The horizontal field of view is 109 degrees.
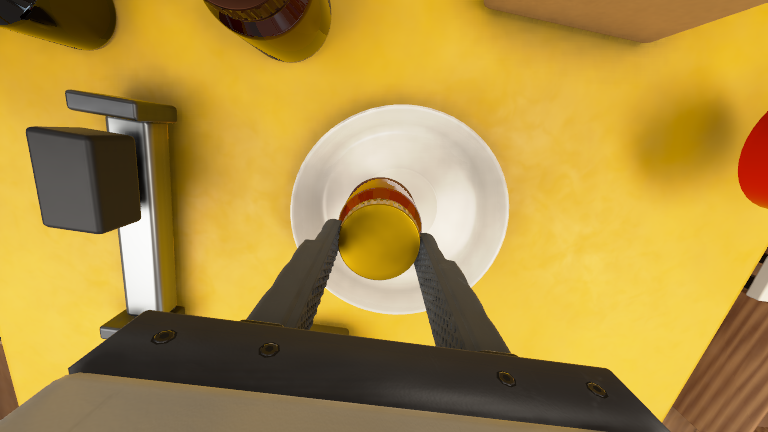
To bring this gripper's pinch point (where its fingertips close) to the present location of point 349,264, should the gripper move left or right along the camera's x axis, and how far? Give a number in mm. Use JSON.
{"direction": "left", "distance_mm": 20}

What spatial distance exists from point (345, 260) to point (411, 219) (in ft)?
0.18

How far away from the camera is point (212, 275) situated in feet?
1.16

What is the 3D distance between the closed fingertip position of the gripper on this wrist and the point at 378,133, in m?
0.13

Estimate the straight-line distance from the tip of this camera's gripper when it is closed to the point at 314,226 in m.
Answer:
0.12

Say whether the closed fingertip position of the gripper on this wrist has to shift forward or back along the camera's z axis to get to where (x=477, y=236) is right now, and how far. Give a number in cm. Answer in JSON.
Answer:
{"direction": "forward", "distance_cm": 10.5}

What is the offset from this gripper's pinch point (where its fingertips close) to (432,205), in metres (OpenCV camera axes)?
(0.061, -0.031, 0.117)

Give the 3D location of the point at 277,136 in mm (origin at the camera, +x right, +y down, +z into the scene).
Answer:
(-118, -88, 307)

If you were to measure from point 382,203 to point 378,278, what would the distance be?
55mm

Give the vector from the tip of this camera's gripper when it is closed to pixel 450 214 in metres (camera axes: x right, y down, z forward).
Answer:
(0.082, -0.021, 0.115)

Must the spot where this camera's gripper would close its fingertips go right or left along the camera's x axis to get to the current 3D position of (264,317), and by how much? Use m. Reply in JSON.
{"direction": "left", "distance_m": 0.035}

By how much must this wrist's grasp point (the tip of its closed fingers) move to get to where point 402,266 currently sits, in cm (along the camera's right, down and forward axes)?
(1.7, 1.7, -1.1)

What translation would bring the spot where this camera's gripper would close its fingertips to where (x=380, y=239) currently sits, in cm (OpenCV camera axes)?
(0.2, -0.3, -1.7)

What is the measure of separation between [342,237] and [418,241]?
0.172 ft

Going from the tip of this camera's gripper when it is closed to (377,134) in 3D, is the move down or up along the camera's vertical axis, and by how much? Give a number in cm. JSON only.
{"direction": "up", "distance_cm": 10.4}

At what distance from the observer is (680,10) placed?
218 millimetres

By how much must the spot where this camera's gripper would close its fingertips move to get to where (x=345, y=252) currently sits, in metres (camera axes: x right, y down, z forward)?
(-0.023, 0.007, -0.014)

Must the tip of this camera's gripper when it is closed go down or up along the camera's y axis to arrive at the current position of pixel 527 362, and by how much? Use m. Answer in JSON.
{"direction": "down", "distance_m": 0.021}

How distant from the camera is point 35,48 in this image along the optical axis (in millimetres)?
280

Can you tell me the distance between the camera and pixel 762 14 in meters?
0.28
